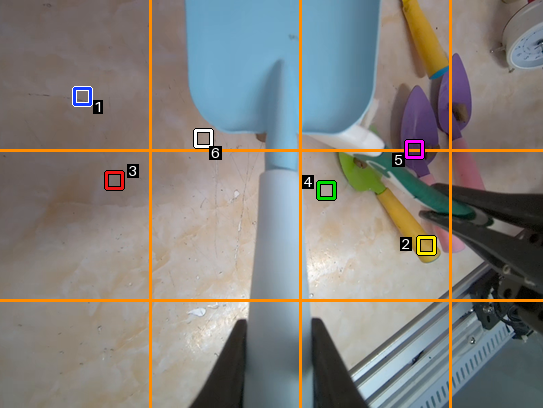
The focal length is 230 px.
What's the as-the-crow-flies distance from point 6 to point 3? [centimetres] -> Approximately 9.0cm
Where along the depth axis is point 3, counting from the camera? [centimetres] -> Approximately 21.6cm
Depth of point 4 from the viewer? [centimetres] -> Approximately 28.1cm
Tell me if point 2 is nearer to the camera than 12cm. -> No
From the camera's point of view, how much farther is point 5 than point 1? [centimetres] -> Approximately 10.5cm
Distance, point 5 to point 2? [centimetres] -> Approximately 12.5cm
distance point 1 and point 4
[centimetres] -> Approximately 25.9cm
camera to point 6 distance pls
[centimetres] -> Approximately 23.8cm
